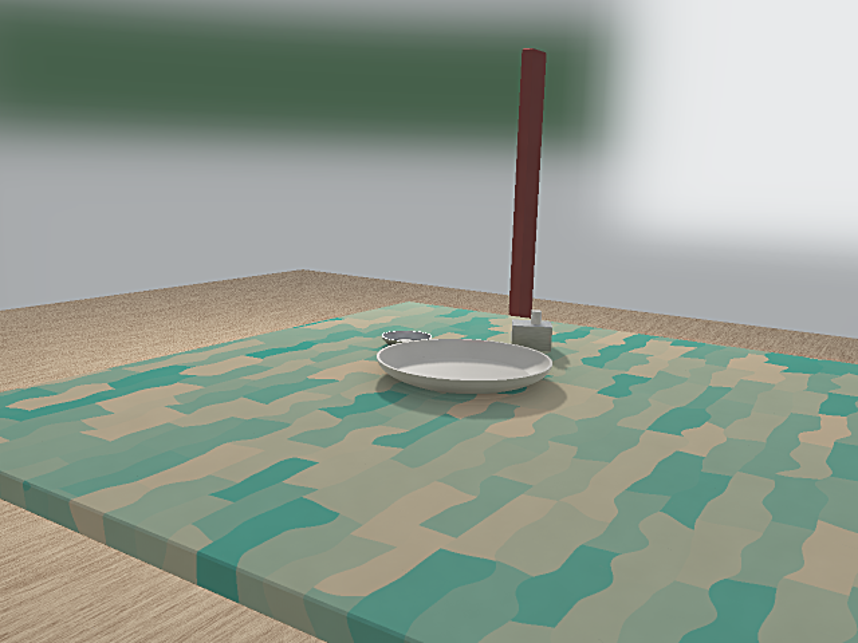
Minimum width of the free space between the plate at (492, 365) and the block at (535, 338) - 80 millimetres
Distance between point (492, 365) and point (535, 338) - 149 millimetres
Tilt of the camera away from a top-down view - 79°
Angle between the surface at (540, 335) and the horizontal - 90°
